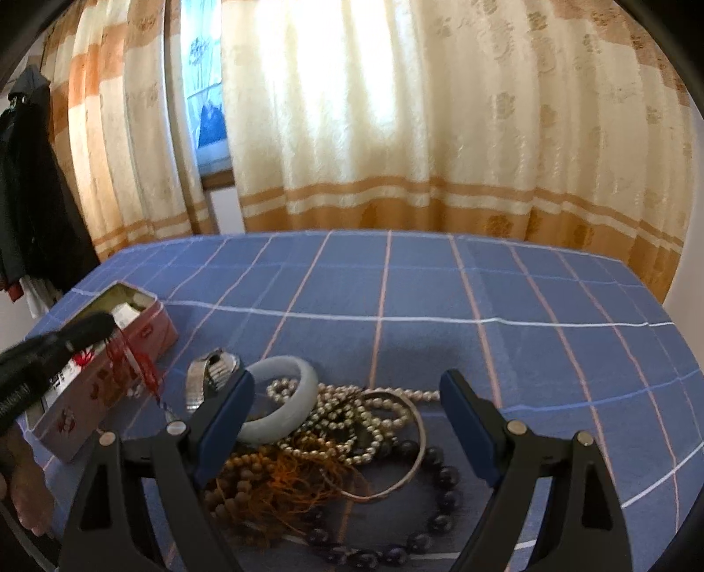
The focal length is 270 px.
- Which lies at a shorter distance from the camera: point [489, 110] or point [265, 476]?
[A] point [265, 476]
[B] point [489, 110]
- A
- depth from camera for point [310, 232]
[A] 91.6 cm
[B] 41.7 cm
- B
- How far are point [496, 390] and point [452, 321] from each other?
[A] 16.8 cm
[B] 8.0 cm
- B
- What is the distance between the camera and point [162, 408]?
[A] 16.9 cm
[B] 8.5 cm
[C] 4.2 cm
- A
- What's the range from the camera to point [167, 443]?
[A] 3.1 cm
[B] 5.8 cm
- B
- Compute the depth of point [496, 390] in camera coordinates.
[A] 7.8 cm
[B] 16.2 cm
[C] 33.8 cm
- B
